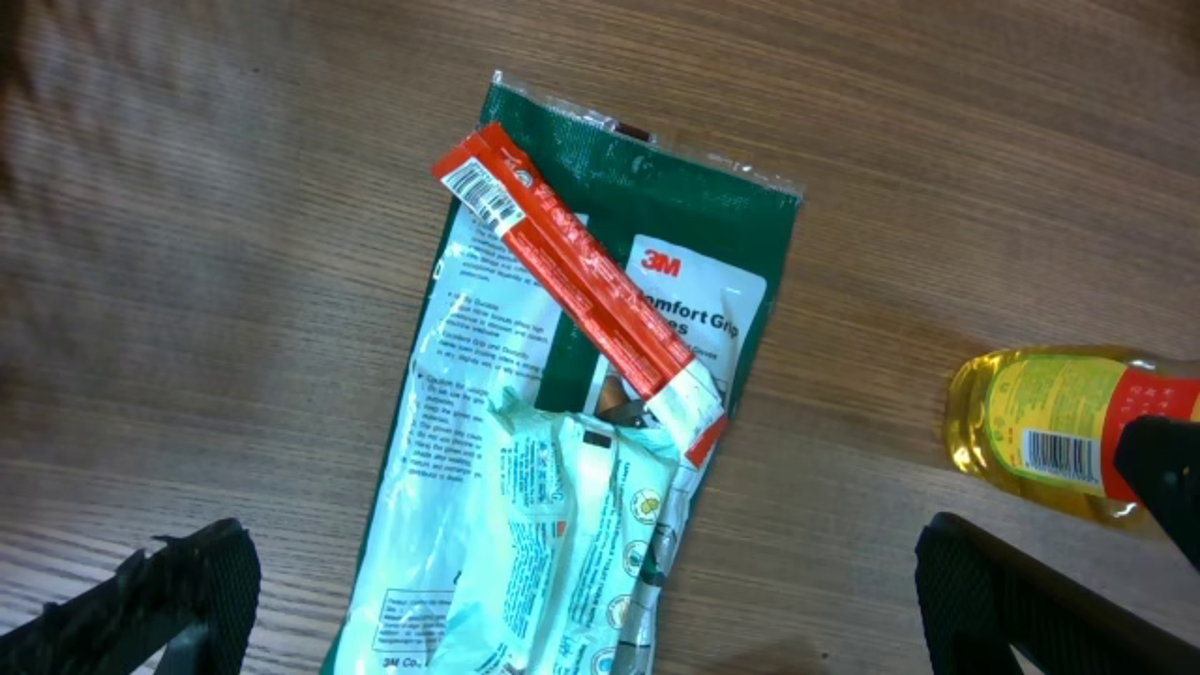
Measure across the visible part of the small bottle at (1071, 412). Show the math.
Physical span ~ 6.3 cm
Edge pixels: (1053, 507), (1085, 347)
Span in the image = sqrt((1085 - 1053)**2 + (507 - 347)**2) = 163 px
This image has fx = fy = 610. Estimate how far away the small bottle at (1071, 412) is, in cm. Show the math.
Depth = focal length * physical span / span in the image = 610 * 6.3 / 163 = 23.6 cm
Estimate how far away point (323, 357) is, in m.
0.245
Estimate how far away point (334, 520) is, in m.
0.245
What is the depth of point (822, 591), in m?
0.270
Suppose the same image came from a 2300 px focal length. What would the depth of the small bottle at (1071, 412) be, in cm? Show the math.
Depth = focal length * physical span / span in the image = 2300 * 6.3 / 163 = 88.9 cm
